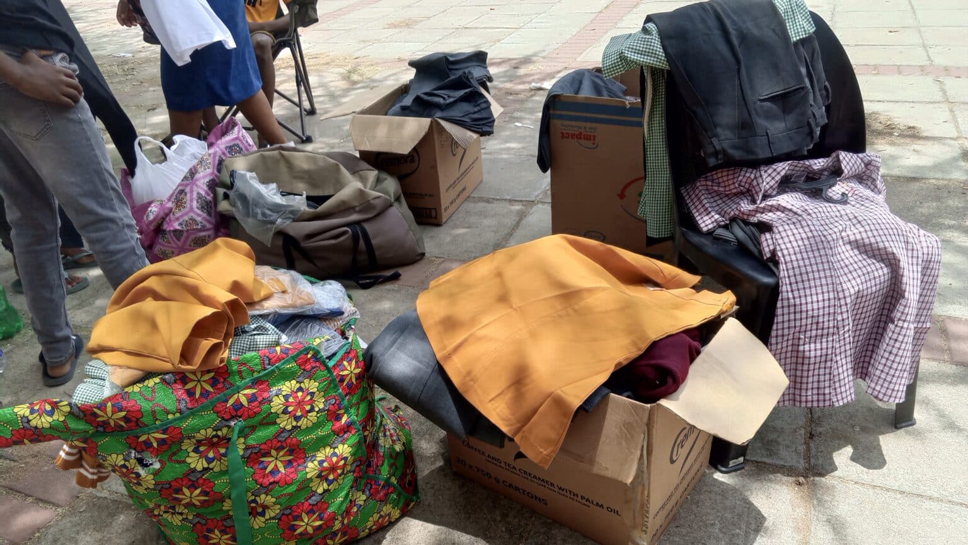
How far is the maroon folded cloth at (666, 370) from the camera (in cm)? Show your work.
Endpoints: (630, 391), (700, 334)
Actual span ~ 21.3 cm
Apparent span = sqrt((700 - 630)**2 + (391 - 334)**2) = 90 px
Focal length ~ 680 px
Distance from the camera = focal length * actual span / apparent span = 680 * 21.3 / 90 = 160.9 cm
